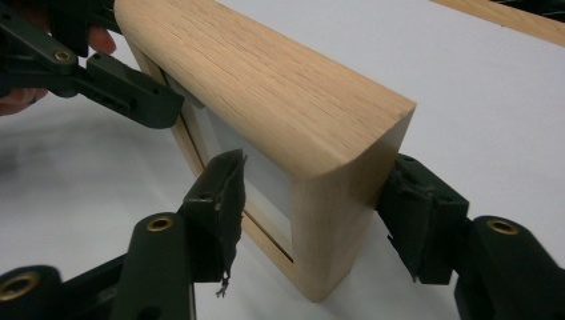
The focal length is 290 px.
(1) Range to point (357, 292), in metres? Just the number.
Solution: 0.153
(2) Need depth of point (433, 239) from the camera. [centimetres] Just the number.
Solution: 7.0
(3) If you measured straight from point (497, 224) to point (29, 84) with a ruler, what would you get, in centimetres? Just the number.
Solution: 16.5
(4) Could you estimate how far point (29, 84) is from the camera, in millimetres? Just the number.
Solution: 116
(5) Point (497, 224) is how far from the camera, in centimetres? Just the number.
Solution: 6.4
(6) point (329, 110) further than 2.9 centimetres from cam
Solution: yep
